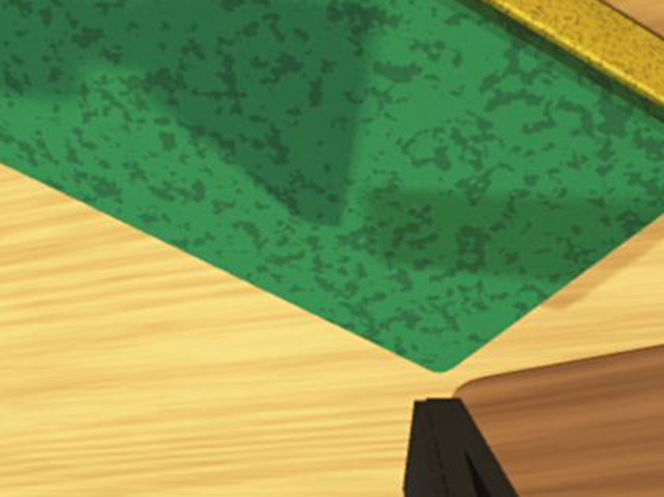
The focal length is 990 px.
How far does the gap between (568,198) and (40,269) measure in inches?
5.21

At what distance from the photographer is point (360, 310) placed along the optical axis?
19.3cm

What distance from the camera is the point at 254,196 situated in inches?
6.82

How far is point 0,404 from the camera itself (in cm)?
28.9

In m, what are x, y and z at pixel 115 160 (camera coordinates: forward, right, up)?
(0.171, -0.038, 0.015)

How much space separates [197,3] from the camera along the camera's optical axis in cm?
14.5

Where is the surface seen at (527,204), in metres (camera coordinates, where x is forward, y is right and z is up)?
(0.167, 0.032, 0.007)

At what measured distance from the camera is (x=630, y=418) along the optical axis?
0.819 ft

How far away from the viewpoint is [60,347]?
0.860 ft

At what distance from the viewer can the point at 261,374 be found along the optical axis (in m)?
0.259

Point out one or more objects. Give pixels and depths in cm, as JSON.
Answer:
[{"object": "sponge", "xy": [311, 79], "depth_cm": 15.3}]

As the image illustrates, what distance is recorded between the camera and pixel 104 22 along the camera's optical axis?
150 mm
